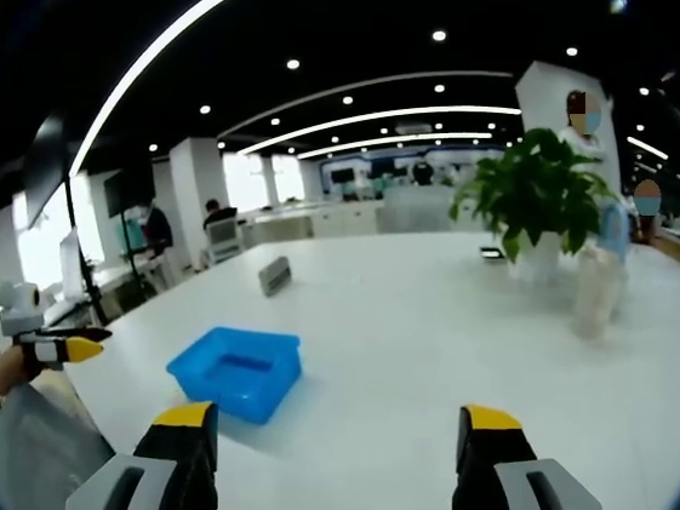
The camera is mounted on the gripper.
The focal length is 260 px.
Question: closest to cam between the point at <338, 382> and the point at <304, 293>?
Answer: the point at <338, 382>

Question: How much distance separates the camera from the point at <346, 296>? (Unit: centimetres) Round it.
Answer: around 56 cm

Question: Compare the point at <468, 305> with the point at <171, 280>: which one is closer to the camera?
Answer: the point at <468, 305>

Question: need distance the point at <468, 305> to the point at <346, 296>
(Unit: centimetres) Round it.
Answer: around 26 cm

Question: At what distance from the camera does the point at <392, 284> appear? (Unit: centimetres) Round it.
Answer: around 59 cm

